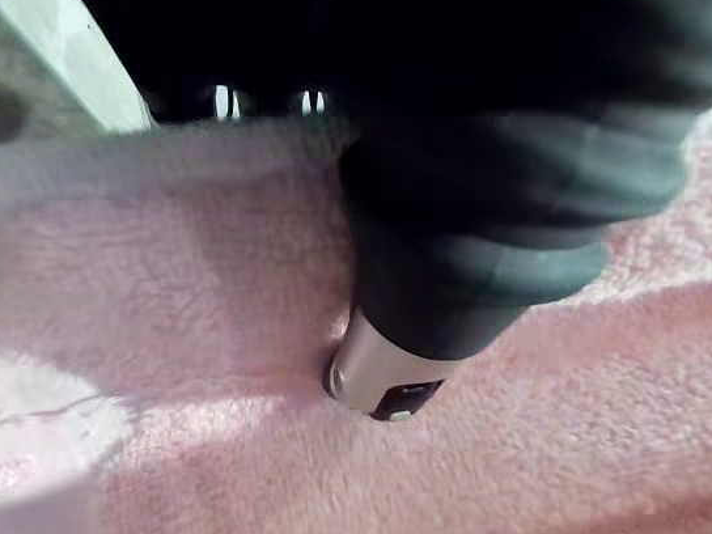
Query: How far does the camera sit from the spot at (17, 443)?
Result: 0.123 meters, roughly.
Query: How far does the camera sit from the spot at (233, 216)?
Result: 0.103 meters, roughly.
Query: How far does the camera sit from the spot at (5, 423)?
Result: 0.123 meters, roughly.
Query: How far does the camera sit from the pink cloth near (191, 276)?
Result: 0.105 meters, roughly.
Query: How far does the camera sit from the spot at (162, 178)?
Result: 0.105 meters, roughly.
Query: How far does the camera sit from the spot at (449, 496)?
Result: 0.110 meters, roughly.
